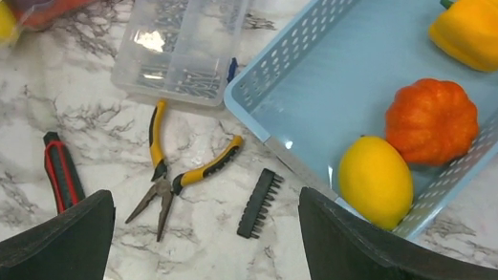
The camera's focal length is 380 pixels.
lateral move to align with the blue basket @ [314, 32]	right by 4.4 inches
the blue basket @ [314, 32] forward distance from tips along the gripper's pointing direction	11.0 inches
